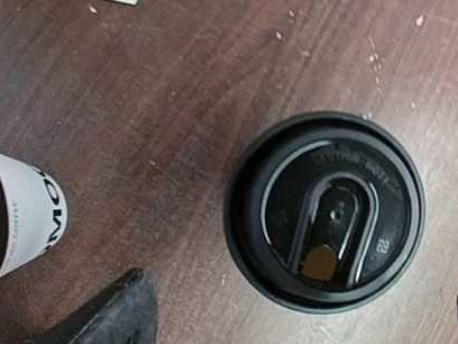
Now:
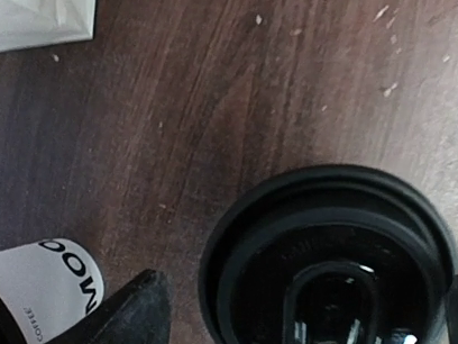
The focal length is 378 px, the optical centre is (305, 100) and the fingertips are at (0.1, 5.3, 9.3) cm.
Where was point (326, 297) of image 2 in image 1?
[334, 204]
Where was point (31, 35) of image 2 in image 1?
out of view
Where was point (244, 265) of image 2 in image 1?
[283, 164]
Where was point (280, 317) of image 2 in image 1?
[298, 211]
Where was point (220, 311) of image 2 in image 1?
[252, 202]
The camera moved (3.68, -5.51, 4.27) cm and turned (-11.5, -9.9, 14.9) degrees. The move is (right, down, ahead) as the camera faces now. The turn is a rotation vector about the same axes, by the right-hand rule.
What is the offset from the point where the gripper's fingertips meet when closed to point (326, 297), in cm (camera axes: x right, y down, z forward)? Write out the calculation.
In image 1: (334, 204)
Lens distortion: too large to triangulate
Depth by eye ≈ 10.2 cm
Right of the camera ≈ 0.6 cm
Down from the camera ≈ 5.8 cm
From the fingertips = (right, down, depth) - fingertips = (0.6, 5.8, 10.2) - (0.1, 5.3, 9.3) = (0.5, 0.5, 0.9) cm
Between the fingers? maybe
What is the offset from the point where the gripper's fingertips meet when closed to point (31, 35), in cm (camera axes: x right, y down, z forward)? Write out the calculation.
In image 1: out of view, so can't triangulate
Depth by eye ≈ 19.7 cm
Right of the camera ≈ -17.6 cm
Down from the camera ≈ -4.2 cm
From the fingertips = (right, down, depth) - fingertips = (-17.6, -4.2, 19.7) - (0.1, 5.3, 9.3) = (-17.7, -9.5, 10.4) cm
Between the fingers? no
